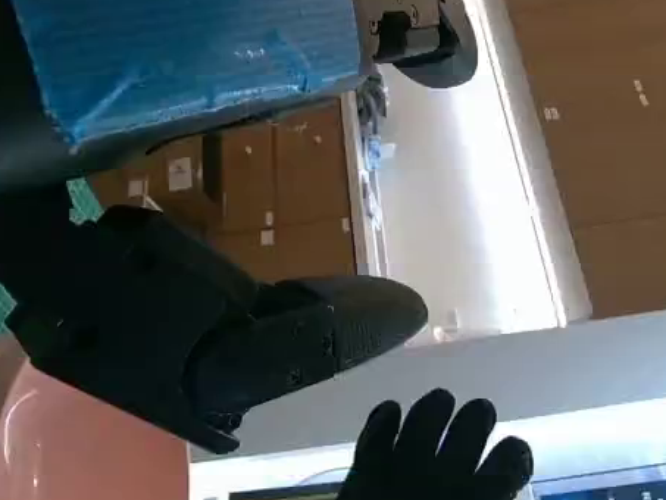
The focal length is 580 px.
The real-world distance between pixel <493, 305> and pixel <600, 296> is approximately 1.6 ft.
Relative to the camera, pixel <331, 224> sits at a depth of 6.2 ft.
Relative to the camera, pixel <493, 305> sits at a depth of 7.0 ft.
From the viewpoint of this photo, pixel <356, 188> is 6.4 ft away.
When pixel <593, 37> and pixel <600, 296> are compared by distance to the camera, the closer is pixel <600, 296>.
Pixel <438, 383> appears at a camera distance of 3.1 ft.
